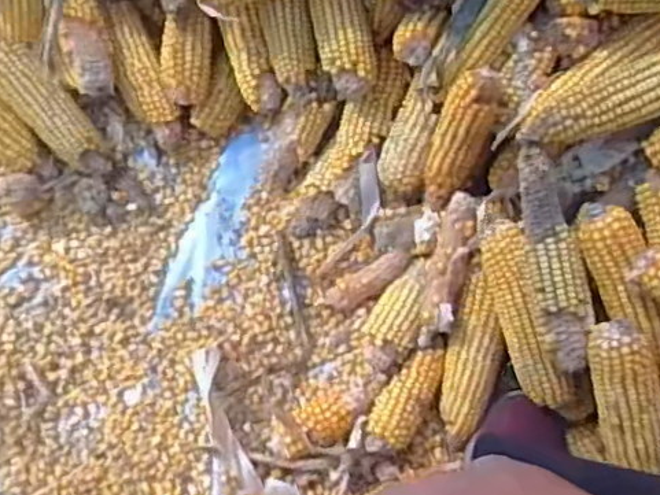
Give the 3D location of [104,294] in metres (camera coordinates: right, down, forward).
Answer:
(-0.226, 0.047, 0.849)

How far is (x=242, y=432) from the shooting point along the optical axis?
0.818 metres

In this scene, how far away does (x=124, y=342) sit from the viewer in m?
0.842

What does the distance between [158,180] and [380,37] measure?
10.85 inches

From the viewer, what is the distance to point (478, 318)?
2.534 feet

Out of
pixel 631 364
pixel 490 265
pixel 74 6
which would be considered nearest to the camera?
pixel 631 364

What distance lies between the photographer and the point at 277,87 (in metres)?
0.819

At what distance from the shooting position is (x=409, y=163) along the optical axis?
786 mm

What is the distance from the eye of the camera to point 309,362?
2.768ft

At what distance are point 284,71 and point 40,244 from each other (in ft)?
1.011

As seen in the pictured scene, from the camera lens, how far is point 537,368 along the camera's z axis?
2.422ft

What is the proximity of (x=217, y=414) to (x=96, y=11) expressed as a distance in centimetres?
40.7

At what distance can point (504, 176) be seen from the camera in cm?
75.8

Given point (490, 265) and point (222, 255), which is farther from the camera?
point (222, 255)

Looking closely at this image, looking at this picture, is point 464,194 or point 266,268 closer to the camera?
point 464,194

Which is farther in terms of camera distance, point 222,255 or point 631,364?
point 222,255

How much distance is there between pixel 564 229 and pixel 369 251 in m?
0.225

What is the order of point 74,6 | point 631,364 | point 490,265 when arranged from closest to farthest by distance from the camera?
point 631,364, point 490,265, point 74,6

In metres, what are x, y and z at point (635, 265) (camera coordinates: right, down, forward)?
(0.238, 0.014, 0.645)

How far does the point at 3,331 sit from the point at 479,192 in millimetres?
485

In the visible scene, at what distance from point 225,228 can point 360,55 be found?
23.2 centimetres

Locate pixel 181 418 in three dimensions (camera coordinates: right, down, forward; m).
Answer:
(-0.145, 0.168, 0.829)

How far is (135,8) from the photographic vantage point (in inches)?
33.86
